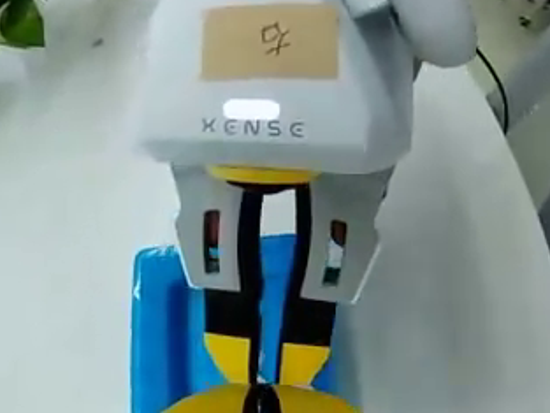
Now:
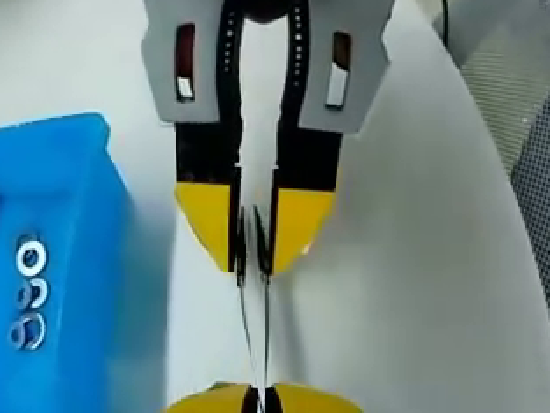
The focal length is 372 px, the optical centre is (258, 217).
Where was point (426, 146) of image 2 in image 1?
[493, 215]
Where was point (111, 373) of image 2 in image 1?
hidden
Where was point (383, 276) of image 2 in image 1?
[476, 310]
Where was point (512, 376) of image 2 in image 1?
[548, 362]
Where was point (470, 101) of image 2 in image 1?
[518, 170]
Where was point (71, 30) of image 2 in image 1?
hidden
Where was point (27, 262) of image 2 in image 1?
hidden
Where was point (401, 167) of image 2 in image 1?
[480, 234]
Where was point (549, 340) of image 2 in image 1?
out of view
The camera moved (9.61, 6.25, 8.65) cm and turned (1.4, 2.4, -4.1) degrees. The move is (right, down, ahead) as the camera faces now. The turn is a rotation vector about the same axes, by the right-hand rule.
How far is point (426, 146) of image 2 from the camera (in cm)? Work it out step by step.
Same point in image 1: (493, 215)
Lens distortion: too large to triangulate
Depth ~ 20.6 cm
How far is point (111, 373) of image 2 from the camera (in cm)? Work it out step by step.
Same point in image 1: hidden, so can't triangulate
Depth ~ 15.0 cm
